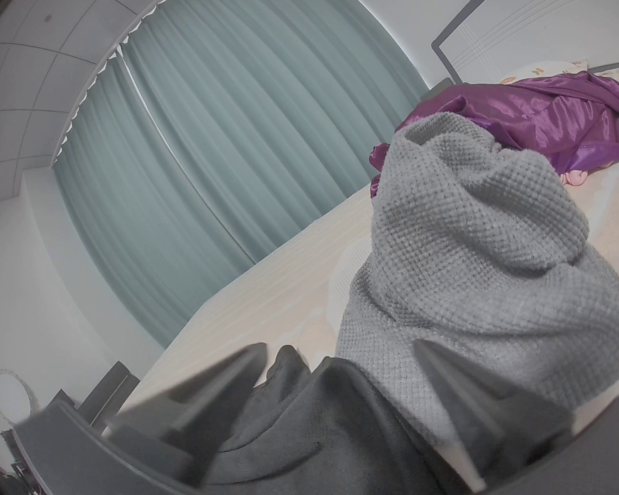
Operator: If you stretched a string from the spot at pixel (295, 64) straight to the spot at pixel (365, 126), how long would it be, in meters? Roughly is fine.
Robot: It's about 0.62 m.
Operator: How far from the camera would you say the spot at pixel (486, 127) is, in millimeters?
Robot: The spot at pixel (486, 127) sits about 99 mm away.
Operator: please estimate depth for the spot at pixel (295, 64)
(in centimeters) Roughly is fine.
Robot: About 102 cm from the camera.
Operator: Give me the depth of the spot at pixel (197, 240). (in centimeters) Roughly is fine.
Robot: Looks like 145 cm.
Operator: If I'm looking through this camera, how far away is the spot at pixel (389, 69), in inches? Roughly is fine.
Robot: 40 in, roughly.
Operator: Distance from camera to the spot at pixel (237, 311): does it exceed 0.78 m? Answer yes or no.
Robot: No
